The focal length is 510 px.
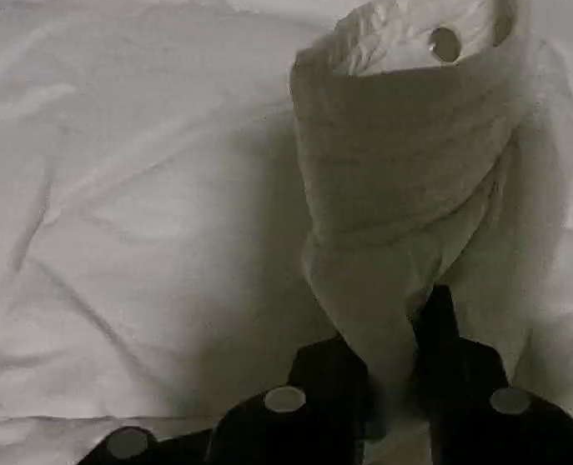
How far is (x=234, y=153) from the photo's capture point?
18.8cm

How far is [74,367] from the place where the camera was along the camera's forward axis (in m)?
0.17

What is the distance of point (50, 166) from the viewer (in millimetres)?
194

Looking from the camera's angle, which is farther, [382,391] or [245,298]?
[245,298]

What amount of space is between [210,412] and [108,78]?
0.457 feet

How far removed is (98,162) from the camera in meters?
0.19

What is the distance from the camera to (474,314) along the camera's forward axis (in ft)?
0.43

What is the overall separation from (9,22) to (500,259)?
257 mm

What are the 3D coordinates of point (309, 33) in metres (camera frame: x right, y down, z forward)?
(0.008, -0.081, 0.200)

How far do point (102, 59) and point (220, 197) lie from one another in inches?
3.54

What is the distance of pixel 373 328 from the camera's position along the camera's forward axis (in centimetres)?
10.7

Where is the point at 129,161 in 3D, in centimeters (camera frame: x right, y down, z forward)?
(-6.1, -2.6, 19.0)

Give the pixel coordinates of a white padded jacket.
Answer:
(65, 139)

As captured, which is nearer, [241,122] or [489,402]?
[489,402]

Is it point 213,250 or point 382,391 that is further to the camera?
point 213,250

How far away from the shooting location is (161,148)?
19.1 cm

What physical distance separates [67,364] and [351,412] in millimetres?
123

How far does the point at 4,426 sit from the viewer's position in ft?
0.51
